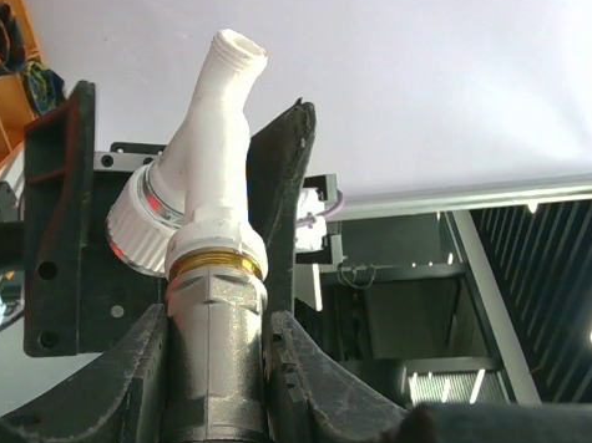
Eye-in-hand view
| range to the spot at (135, 158) | 24.9 cm |
| the spot at (567, 46) z distance from camera | 84.1 cm |
| the spot at (389, 330) z-depth | 458.1 cm |
| nearer the camera, the spot at (338, 167) or the spot at (181, 351) | the spot at (181, 351) |
| the spot at (291, 23) z-depth | 78.7 cm |
| range the spot at (135, 158) to the spot at (375, 327) | 450.4 cm |
| the spot at (375, 327) depth estimate | 459.6 cm |
| real distance the spot at (181, 351) to the spot at (291, 23) | 74.0 cm |
